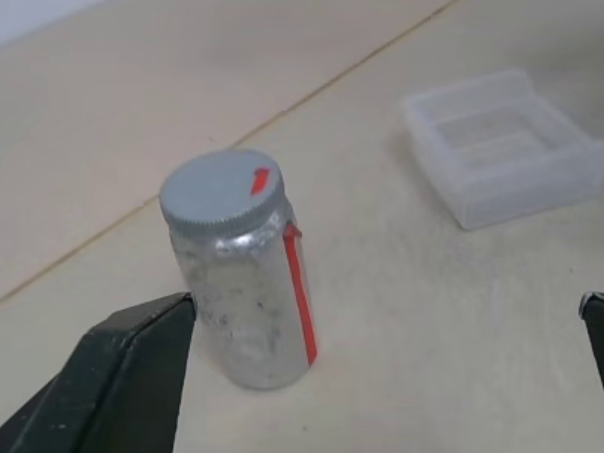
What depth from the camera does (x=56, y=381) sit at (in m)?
0.068

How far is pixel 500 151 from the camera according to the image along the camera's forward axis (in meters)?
0.391

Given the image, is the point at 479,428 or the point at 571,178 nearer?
the point at 479,428

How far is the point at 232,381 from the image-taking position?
0.286 m

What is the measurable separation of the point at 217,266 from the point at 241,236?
1.6 cm

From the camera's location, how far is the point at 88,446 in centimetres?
6.1

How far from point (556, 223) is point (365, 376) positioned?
0.151m

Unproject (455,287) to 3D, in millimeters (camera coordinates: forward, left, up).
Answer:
(314, -83, -33)

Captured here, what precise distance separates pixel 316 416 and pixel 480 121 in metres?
0.248

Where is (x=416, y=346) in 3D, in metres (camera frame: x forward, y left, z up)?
(0.289, -0.057, -0.060)

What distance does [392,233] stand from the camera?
1.152 feet

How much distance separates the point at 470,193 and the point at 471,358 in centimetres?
10.4

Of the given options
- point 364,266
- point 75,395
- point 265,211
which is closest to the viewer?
point 75,395

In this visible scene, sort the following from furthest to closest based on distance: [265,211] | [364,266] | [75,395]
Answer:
1. [364,266]
2. [265,211]
3. [75,395]

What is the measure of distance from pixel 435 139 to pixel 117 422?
336 mm

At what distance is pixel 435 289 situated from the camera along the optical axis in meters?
0.315

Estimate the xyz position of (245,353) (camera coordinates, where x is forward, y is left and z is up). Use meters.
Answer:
(0.260, 0.025, -0.057)

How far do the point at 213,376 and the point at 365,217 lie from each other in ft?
0.449

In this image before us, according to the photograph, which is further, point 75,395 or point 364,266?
point 364,266

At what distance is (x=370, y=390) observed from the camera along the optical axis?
0.273 m

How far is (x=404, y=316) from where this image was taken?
0.998 feet

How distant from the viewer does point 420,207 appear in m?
0.366

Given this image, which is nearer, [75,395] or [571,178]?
[75,395]
